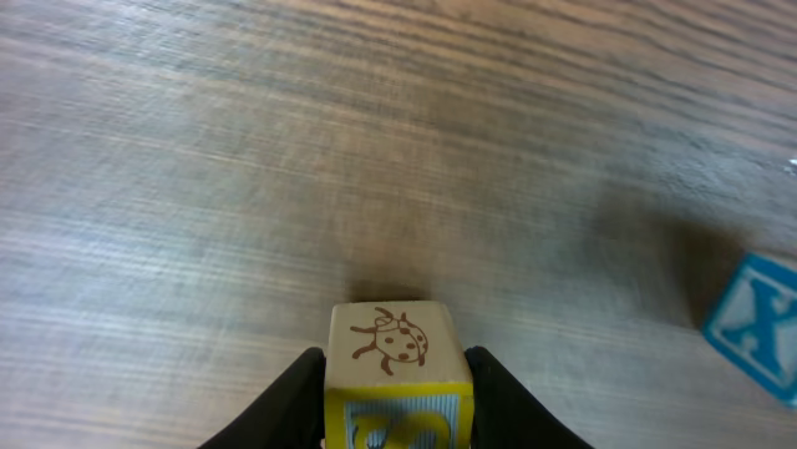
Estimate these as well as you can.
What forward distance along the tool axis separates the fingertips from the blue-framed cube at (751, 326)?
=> Approx. 1.7 centimeters
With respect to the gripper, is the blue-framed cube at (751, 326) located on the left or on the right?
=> Right
